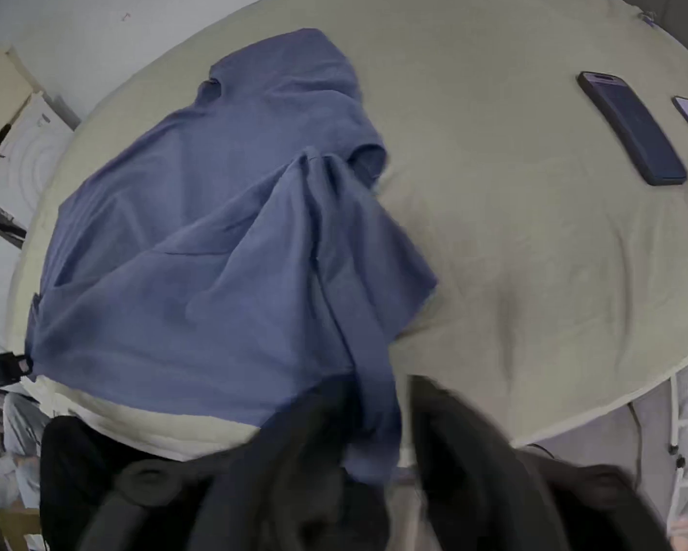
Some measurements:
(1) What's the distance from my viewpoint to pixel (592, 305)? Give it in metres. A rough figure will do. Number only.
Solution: 0.12
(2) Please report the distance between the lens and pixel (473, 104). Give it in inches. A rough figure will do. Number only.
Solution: 7
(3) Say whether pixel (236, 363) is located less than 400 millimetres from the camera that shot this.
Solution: Yes
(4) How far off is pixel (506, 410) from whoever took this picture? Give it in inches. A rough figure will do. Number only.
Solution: 5
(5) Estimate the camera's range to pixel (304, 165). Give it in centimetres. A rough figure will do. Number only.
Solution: 22
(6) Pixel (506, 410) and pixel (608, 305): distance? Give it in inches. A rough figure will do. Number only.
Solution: 4
